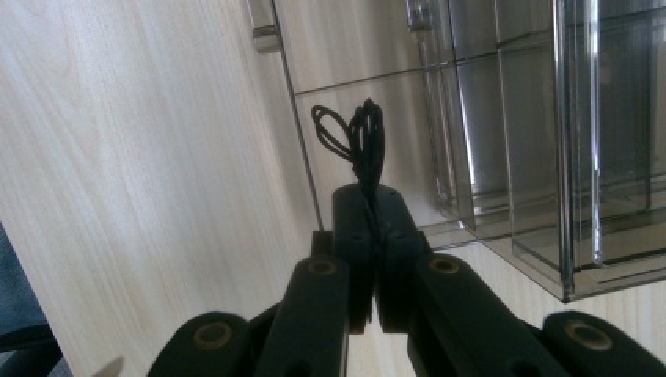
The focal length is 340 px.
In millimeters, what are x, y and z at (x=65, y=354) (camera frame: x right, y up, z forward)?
(-165, -103, 209)

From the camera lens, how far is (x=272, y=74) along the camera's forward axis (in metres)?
0.181

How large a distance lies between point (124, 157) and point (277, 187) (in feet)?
0.276

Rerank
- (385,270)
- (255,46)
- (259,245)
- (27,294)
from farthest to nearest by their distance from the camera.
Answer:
(27,294) → (259,245) → (255,46) → (385,270)

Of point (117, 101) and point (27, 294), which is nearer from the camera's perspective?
point (117, 101)

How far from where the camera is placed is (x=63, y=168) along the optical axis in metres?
0.184

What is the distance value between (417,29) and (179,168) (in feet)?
0.491

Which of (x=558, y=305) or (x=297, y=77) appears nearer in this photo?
(x=297, y=77)

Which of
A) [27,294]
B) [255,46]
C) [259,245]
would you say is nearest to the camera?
[255,46]

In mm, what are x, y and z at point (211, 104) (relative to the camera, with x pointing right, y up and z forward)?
(-65, 45, 183)

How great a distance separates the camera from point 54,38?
0.170 metres

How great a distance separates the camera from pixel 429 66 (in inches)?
7.34

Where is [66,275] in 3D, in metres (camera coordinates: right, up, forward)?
(-0.155, -0.051, 0.198)

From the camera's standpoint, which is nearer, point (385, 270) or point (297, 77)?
point (385, 270)

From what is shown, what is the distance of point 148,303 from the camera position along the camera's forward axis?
206 mm

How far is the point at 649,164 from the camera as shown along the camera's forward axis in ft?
0.680

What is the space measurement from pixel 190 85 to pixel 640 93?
10.00 inches

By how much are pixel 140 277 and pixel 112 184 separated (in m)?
0.057

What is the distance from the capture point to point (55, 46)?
0.562 ft

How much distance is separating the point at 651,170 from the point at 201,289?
284 mm

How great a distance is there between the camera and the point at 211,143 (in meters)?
0.187

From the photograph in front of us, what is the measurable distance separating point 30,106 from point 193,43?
91 mm

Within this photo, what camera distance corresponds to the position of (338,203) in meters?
0.096
